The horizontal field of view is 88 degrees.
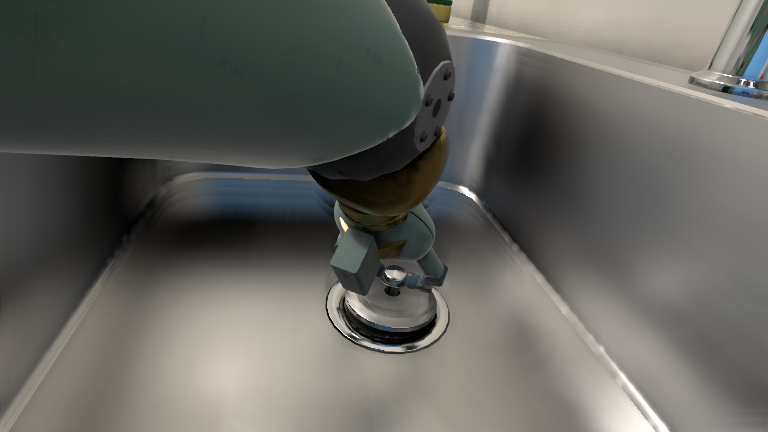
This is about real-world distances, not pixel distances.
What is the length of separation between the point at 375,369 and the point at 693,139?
0.228 meters

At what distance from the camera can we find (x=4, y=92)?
0.126ft

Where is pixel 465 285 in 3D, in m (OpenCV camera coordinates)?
(0.067, 0.057, 0.329)

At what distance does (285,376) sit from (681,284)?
0.233 meters

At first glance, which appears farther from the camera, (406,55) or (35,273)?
(35,273)

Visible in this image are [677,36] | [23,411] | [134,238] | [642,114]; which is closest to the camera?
[23,411]

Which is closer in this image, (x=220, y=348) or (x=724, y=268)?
(x=724, y=268)

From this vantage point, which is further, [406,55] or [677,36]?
[677,36]

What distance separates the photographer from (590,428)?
8.97 inches

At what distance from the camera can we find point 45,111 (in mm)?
43

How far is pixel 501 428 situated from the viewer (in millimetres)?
221

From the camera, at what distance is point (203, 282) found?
0.294 meters

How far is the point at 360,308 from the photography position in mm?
274

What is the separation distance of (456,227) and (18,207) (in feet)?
1.095

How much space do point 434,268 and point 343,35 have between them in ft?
0.588

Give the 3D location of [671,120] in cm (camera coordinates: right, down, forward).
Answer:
(17.4, -5.8, 24.4)

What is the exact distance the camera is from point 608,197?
28.7 cm

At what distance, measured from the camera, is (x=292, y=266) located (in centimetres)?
32.3

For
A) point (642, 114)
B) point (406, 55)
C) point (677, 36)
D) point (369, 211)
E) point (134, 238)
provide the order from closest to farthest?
point (406, 55)
point (369, 211)
point (642, 114)
point (134, 238)
point (677, 36)

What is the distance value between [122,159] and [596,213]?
1.226ft

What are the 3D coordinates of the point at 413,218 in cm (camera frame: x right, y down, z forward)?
(1.4, 0.1, 19.7)

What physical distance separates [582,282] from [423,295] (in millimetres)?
122

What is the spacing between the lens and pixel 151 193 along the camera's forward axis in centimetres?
38.4
